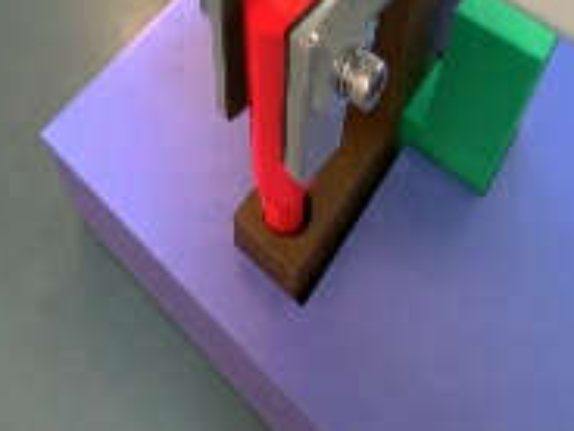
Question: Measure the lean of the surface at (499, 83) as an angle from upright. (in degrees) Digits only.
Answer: 2

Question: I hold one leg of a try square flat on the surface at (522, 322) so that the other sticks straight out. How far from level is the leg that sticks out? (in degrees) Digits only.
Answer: 90

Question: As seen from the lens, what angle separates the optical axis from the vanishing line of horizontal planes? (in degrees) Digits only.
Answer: 57

